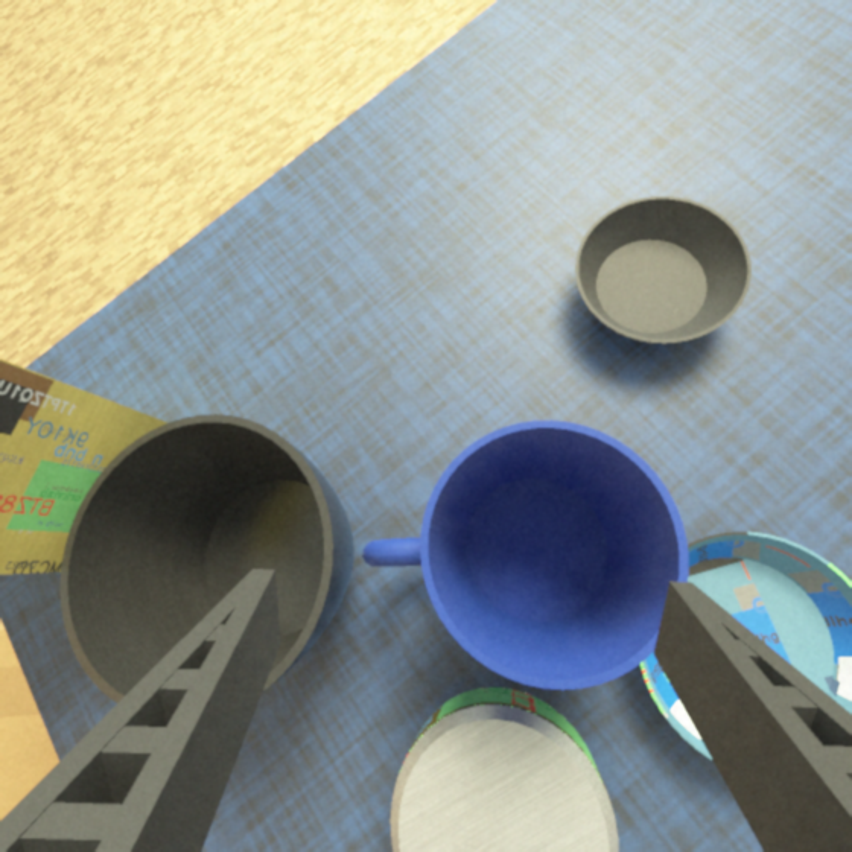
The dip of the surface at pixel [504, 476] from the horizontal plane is 82 degrees.
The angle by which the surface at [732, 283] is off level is 58 degrees.
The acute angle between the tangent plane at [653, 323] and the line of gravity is 90 degrees.
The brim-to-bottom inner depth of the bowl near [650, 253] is 1.8 centimeters.
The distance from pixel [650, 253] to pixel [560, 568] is 17.0 centimeters.
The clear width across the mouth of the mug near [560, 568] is 7.8 centimeters.
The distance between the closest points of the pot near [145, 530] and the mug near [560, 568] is 0.7 centimeters.
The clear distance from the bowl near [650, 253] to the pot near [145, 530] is 14.9 centimeters.
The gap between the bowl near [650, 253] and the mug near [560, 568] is 6.9 centimeters.
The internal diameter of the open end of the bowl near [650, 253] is 7.7 centimeters.
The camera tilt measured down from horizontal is 73 degrees.
